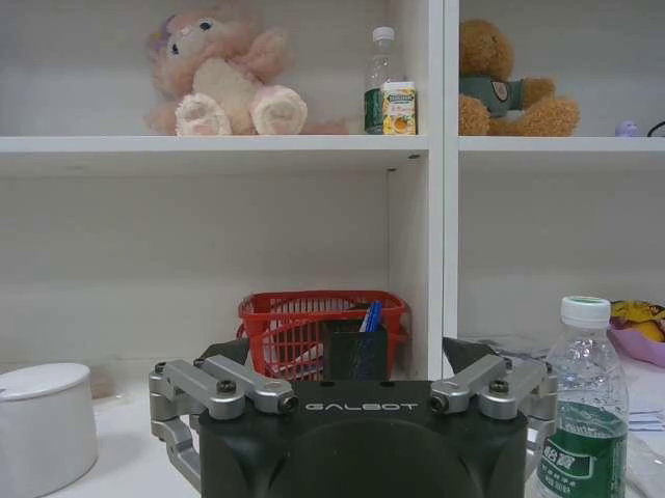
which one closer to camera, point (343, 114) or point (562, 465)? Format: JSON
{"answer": "point (562, 465)"}
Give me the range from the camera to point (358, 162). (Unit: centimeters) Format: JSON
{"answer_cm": 59.2}
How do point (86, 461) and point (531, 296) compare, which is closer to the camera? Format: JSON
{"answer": "point (86, 461)"}
